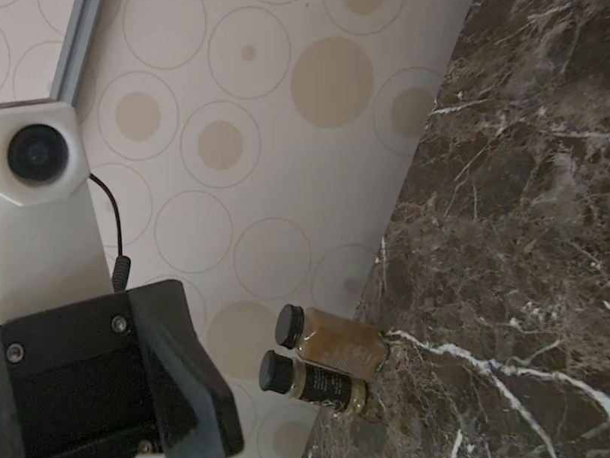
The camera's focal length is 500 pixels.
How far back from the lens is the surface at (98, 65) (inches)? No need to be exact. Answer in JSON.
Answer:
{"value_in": 23}
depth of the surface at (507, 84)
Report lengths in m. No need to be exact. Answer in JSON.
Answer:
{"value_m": 0.52}
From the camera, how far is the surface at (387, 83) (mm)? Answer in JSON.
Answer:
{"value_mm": 691}
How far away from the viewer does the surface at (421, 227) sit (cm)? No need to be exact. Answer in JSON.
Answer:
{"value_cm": 58}
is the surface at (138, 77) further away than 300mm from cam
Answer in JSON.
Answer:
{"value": true}
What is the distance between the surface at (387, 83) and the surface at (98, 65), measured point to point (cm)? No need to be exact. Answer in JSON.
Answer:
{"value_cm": 37}
